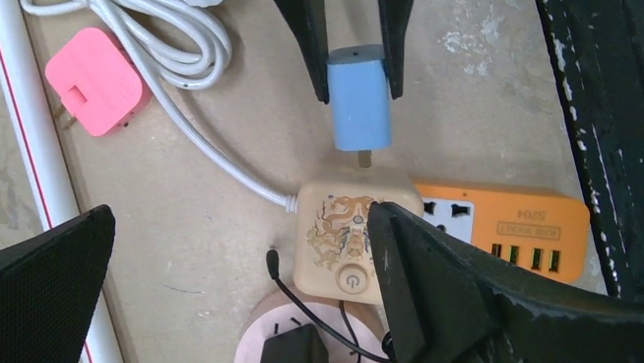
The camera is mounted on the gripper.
With the camera unmoved, the horizontal direction the pink adapter must move in to be centred is right.
direction to move the orange power strip to reach the pink adapter, left or right: left
In image terms, the vertical direction the pink adapter must move to reach the orange power strip is down.
